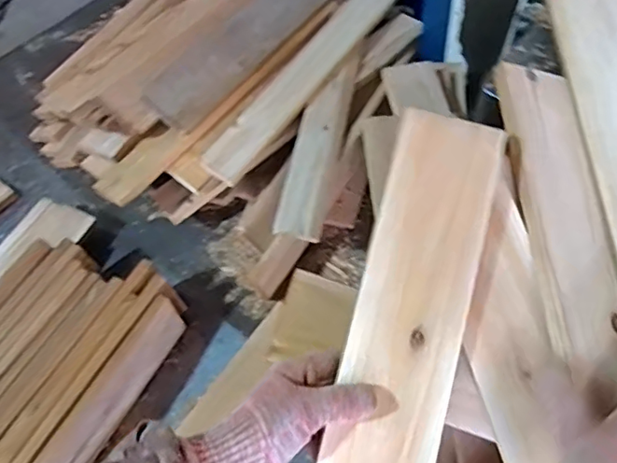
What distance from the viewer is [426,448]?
437 millimetres

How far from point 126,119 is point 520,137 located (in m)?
0.507

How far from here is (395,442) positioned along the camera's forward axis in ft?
1.438

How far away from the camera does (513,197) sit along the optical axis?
0.481 meters

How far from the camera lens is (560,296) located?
0.465 meters

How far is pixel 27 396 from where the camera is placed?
642 mm

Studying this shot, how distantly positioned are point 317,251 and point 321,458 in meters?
0.394

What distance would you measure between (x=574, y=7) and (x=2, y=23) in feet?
7.350

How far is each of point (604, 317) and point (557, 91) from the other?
0.723 feet

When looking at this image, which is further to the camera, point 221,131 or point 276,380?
point 221,131

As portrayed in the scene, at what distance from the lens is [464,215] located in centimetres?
45.9

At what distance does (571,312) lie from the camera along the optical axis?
46.1 cm

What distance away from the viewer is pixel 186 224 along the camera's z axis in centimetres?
82.2

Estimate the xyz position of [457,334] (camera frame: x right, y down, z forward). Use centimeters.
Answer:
(12.1, 8.3, 44.7)

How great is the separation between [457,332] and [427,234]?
83 mm

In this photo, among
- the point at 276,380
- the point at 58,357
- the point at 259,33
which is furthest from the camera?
the point at 259,33

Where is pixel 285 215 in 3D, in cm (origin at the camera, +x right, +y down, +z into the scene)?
(-2.9, -2.2, 72.7)

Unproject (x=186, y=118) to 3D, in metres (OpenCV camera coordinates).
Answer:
(-0.165, -0.155, 0.772)

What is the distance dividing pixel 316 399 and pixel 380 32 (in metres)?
0.655

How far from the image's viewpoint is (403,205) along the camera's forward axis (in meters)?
0.461

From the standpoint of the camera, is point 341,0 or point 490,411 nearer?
point 490,411

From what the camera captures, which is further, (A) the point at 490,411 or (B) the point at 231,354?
(B) the point at 231,354

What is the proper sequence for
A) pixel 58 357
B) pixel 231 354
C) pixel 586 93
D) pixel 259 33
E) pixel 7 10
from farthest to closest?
pixel 7 10 → pixel 259 33 → pixel 231 354 → pixel 58 357 → pixel 586 93
